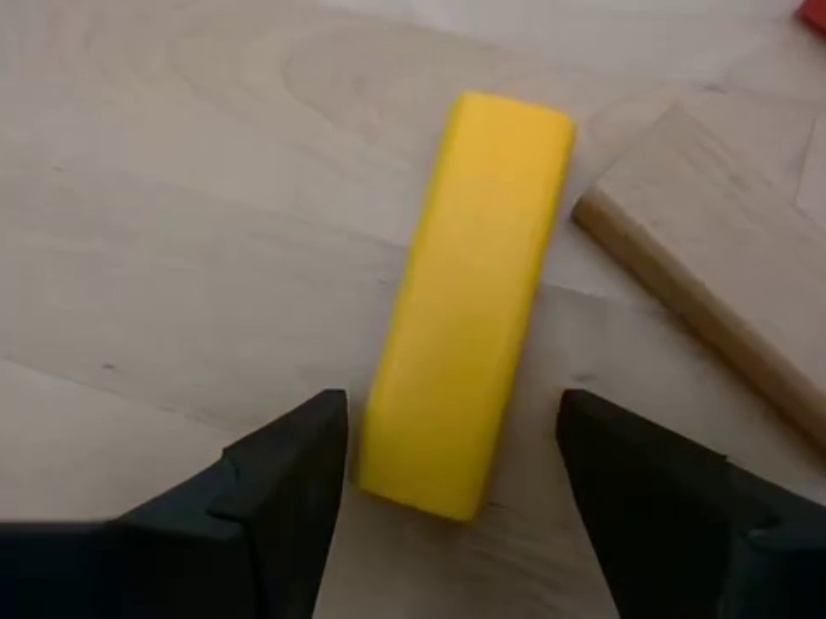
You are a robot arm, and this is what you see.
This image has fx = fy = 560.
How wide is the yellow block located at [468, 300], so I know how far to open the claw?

I'd say 23 millimeters.

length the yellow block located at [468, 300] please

I make the yellow block located at [468, 300] about 73 millimeters.

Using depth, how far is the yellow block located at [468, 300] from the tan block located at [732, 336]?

Around 45 millimeters.

